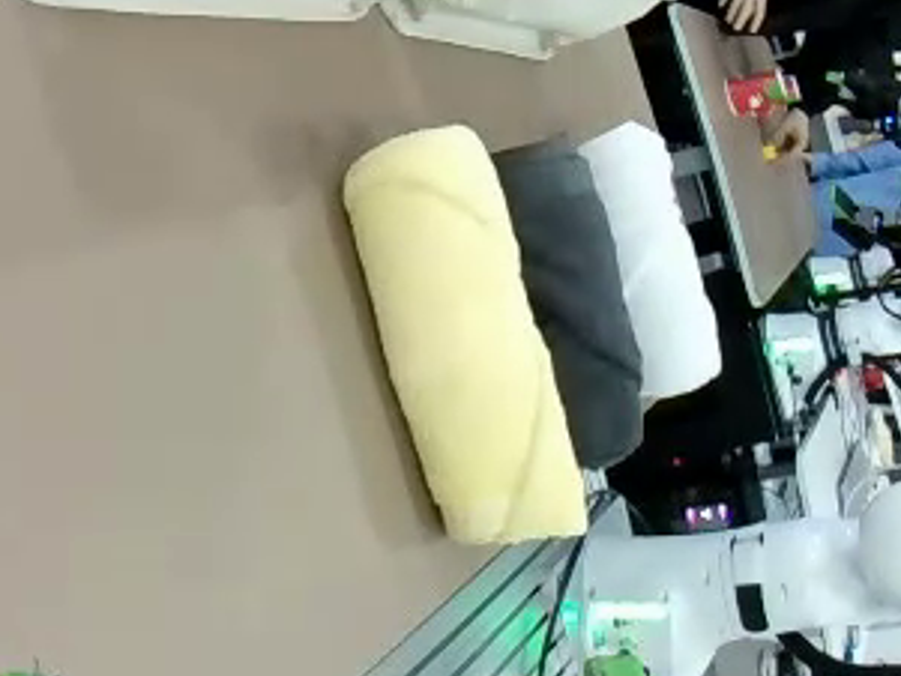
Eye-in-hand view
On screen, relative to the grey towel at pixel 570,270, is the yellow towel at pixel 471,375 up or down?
down
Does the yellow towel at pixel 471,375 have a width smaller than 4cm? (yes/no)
no
